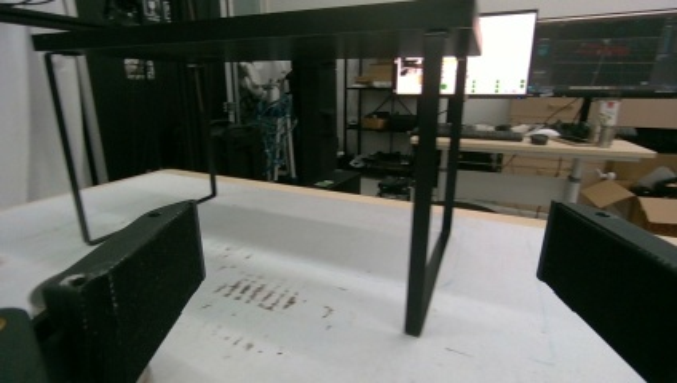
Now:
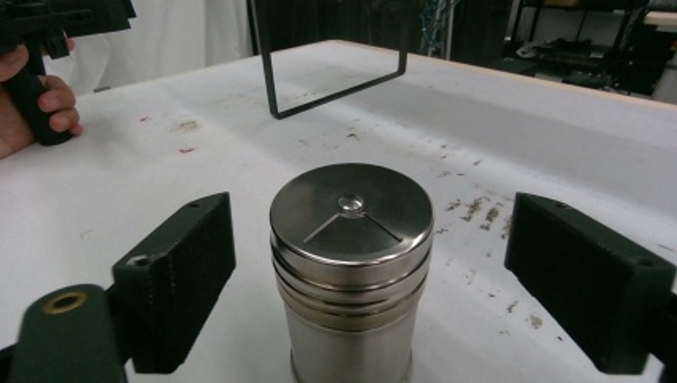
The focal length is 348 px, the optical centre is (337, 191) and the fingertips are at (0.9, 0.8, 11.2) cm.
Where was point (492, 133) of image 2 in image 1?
[267, 234]
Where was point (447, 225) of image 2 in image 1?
[211, 302]
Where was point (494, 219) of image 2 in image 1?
[246, 292]
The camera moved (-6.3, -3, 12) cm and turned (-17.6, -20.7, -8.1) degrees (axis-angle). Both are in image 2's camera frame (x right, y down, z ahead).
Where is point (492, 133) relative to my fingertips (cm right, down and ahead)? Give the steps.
Match in image 1: (267, 234)
Lens distortion: small
Corrected for the turn = (267, 234) rotated by (17.6, 20.7, 8.1) degrees = (397, 124)
Disparity in x = 397 - 492 = -95 px
Pixels from centre = 397 - 337 = 60 px
Depth = (focal length * move right - pixels from centre * move ahead) / disparity = (348 * (-6.3) - 60 * 12) / (-95) = (-2192.4 - 720) / (-95) = -2912.4 / (-95) = 30.7 cm
Right of the camera = (x - centre x) * depth / focal length = (492 - 337) * 30.7 / 348 = 13.7 cm
Down from the camera = (y - centre y) * depth / focal length = (133 - 191) * 30.7 / 348 = -5.1 cm
Offset = (right, down, depth) - fingertips = (13.7, -5.1, 30.7) - (0.9, 0.8, 11.2) = (12.8, -5.9, 19.5) cm
Would the fingertips close on that exact spot? no
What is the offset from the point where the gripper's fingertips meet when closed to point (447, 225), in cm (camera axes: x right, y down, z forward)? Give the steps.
Match in image 1: (211, 302)
Lens distortion: small
Corrected for the turn = (211, 302) rotated by (17.6, 20.7, 8.1) degrees = (339, 179)
Disparity in x = 339 - 447 = -108 px
Pixels from centre = 339 - 337 = 2 px
Depth = (focal length * move right - pixels from centre * move ahead) / disparity = (348 * (-6.3) - 2 * 12) / (-108) = (-2192.4 - 24) / (-108) = -2216.4 / (-108) = 20.5 cm
Right of the camera = (x - centre x) * depth / focal length = (447 - 337) * 20.5 / 348 = 6.5 cm
Down from the camera = (y - centre y) * depth / focal length = (225 - 191) * 20.5 / 348 = 2.0 cm
Offset = (right, down, depth) - fingertips = (6.5, 2.0, 20.5) - (0.9, 0.8, 11.2) = (5.6, 1.2, 9.3) cm
Would the fingertips close on that exact spot? no
